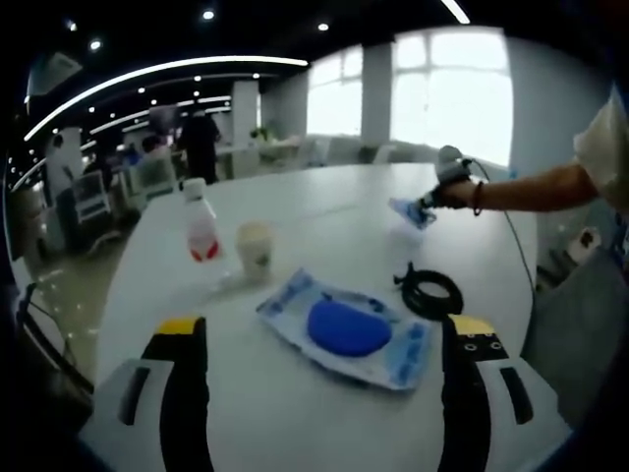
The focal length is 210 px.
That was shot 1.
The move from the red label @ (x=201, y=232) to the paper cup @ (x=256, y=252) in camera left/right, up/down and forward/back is 66 mm right, 29 mm down and 49 mm forward.
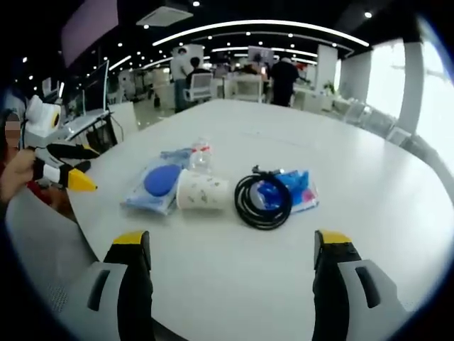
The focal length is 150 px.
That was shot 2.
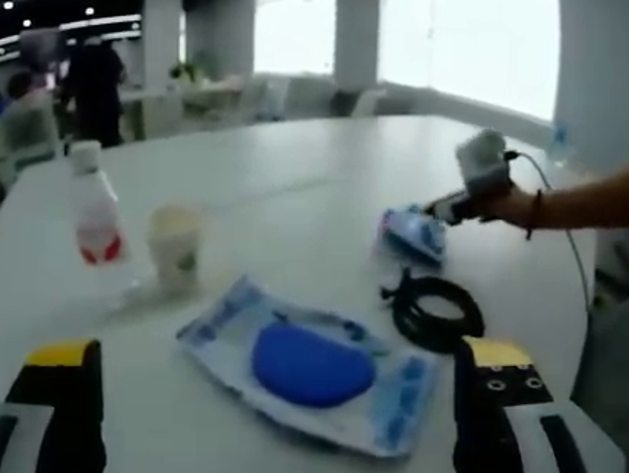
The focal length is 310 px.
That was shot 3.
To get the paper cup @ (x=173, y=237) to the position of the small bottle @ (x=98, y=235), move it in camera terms 65 mm left, 4 mm up and 37 mm back.
